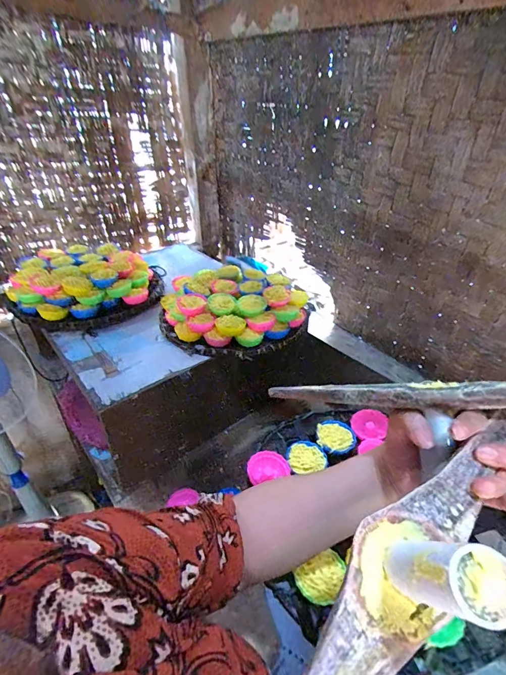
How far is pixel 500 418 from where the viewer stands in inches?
11.24

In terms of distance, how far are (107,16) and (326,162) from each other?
699 mm

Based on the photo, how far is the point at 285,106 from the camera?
3.184ft

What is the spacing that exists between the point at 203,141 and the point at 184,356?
0.917 metres

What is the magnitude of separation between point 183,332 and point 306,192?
1.959 feet

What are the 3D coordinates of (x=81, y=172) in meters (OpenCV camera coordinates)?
(-0.560, -0.538, 1.146)

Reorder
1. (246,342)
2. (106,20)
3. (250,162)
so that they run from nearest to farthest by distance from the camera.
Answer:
(246,342), (106,20), (250,162)

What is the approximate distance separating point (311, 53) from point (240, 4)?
0.222 m

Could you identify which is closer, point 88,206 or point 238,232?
point 88,206

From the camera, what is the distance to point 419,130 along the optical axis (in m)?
0.688

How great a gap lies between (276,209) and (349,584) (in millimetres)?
1121

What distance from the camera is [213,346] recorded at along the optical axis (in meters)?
0.716

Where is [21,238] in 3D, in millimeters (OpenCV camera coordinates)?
(-750, -320, 1139)

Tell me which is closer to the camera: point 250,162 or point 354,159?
point 354,159

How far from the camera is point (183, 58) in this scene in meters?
1.058

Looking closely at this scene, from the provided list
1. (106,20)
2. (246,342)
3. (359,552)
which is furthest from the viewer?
(106,20)

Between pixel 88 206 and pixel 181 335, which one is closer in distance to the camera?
pixel 181 335

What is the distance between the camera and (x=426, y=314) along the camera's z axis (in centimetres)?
83.9

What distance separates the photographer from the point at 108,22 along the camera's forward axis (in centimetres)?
94.0

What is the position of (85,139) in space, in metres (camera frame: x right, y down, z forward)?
(-0.528, -0.623, 1.107)

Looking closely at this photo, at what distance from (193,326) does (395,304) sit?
0.521 metres

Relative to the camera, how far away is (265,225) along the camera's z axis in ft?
4.132

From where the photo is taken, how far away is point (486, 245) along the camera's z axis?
66.1 cm
